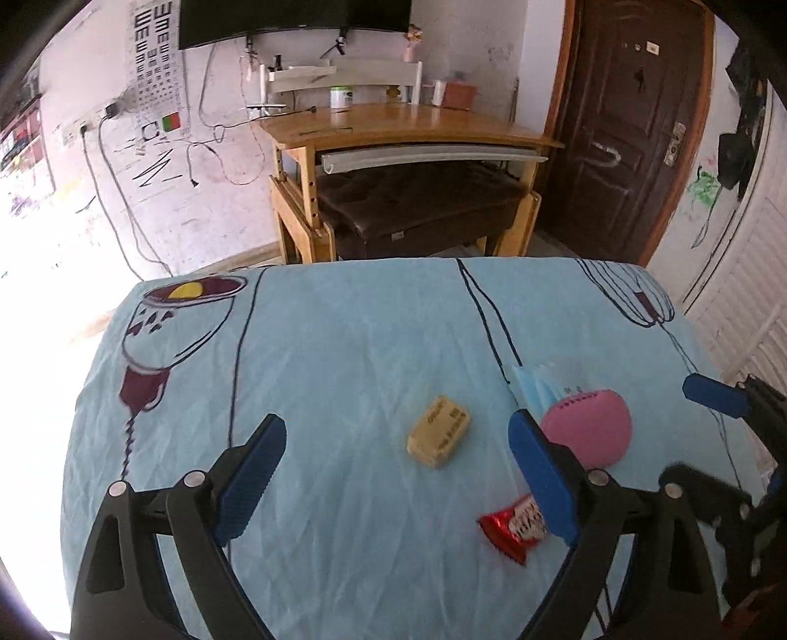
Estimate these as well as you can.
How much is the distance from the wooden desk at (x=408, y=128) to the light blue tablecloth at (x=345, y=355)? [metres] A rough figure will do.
Just about 0.80 m.
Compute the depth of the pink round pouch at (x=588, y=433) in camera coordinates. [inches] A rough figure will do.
It's 5 in away.
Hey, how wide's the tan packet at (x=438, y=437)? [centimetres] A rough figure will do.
2 cm
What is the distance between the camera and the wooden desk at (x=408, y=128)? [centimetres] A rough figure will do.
The camera is 71 cm from the wooden desk at (x=408, y=128).
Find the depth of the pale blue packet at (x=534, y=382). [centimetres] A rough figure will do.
16 cm from the camera.
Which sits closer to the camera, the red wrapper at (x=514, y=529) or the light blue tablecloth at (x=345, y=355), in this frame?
Should be the red wrapper.
